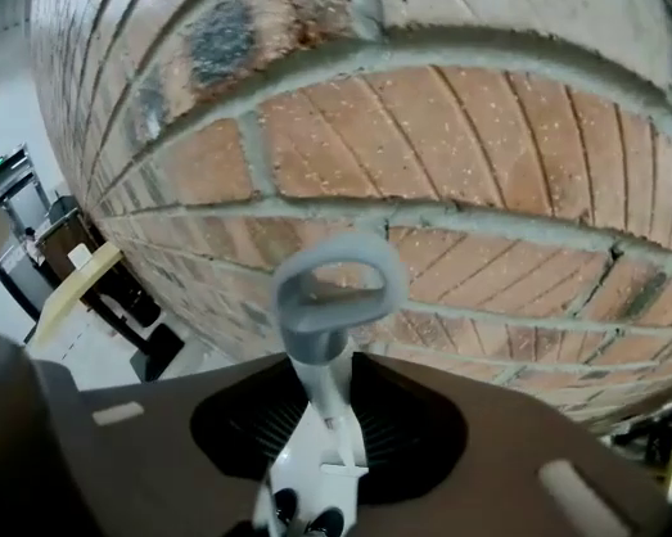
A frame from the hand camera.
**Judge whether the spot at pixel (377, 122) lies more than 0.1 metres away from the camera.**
No

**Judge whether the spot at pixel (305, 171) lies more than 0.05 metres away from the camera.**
Yes

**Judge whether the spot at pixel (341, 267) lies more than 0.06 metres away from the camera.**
Yes

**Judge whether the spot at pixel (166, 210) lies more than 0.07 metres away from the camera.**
Yes

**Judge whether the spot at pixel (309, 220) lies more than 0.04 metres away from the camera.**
Yes

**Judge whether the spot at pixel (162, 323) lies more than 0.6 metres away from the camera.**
Yes

